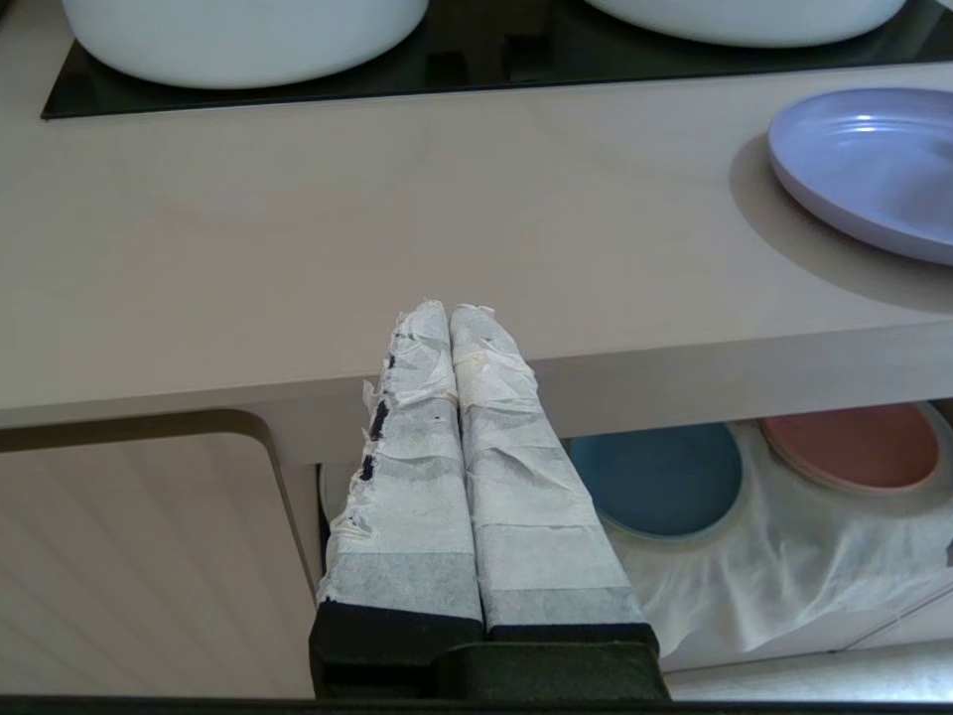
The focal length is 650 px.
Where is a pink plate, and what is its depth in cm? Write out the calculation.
Pixel: (851, 442)
Opposite edges: (783, 457), (937, 442)
Size in the image = √((937 − 783)² + (457 − 442)²) = 155 px
Actual size ≈ 19.3 cm
Depth = focal length × actual size ÷ size in the image = 650 × 19.3 ÷ 155 = 80.9 cm
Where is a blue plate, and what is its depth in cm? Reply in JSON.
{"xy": [657, 477], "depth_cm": 78.1}
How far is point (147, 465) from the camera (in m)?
0.380
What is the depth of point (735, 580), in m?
0.742
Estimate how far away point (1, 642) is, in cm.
57.9
